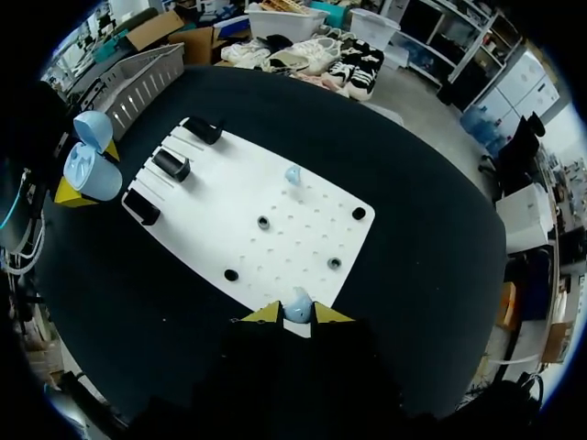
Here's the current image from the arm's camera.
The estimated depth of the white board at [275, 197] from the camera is 8.0 inches.
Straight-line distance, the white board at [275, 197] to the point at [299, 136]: 3.9 inches.
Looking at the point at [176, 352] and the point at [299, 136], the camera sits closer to the point at [176, 352].
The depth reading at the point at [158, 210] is 7.0 inches.
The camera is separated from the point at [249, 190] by 8.0 inches.
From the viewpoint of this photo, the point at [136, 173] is 7.9 inches away.
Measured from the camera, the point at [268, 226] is 7.6 inches away.
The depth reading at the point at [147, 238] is 7.2 inches.
